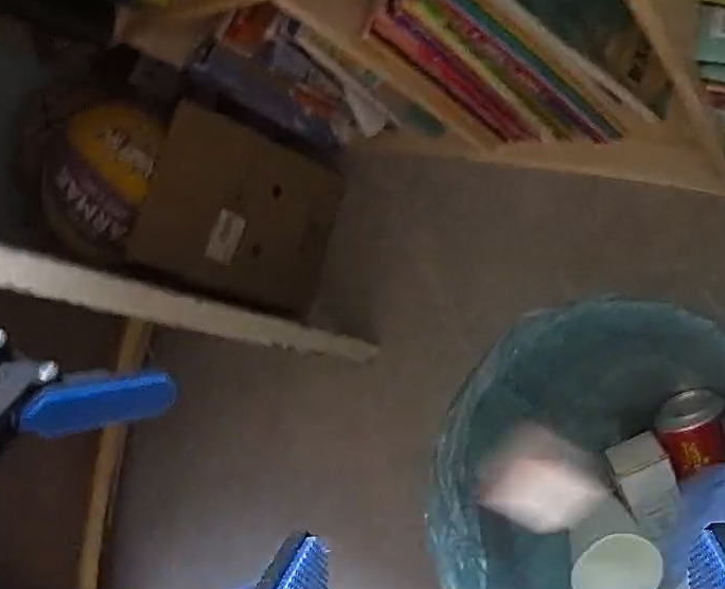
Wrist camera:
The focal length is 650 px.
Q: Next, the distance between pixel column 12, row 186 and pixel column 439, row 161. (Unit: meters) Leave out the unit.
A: 0.604
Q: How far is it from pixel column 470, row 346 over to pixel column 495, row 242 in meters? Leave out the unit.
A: 0.125
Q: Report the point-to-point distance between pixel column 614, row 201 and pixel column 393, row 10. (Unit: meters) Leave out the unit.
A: 0.312
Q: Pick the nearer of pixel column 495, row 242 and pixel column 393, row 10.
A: pixel column 393, row 10
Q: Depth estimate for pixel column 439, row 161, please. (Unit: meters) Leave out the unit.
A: 0.820
